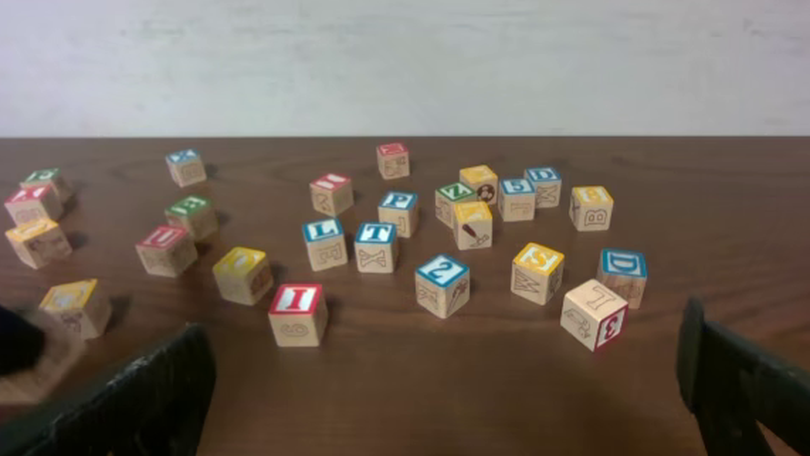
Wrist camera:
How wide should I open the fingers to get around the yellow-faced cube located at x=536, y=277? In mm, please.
about 40 mm

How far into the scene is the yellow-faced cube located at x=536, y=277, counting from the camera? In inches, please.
about 13.3 in

